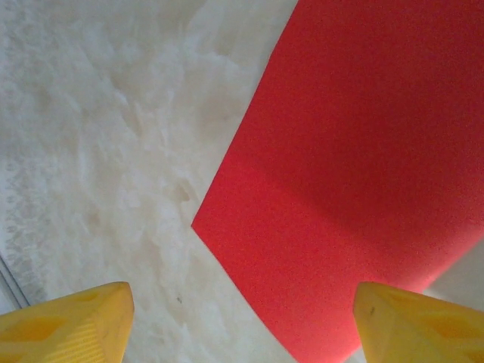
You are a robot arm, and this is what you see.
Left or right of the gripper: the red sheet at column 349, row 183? Right, judging by the image.
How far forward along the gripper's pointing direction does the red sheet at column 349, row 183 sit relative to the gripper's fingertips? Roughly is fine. 3 centimeters in the pointing direction.
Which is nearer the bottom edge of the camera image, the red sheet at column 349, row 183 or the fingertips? The fingertips are nearer the bottom of the camera image than the red sheet at column 349, row 183.
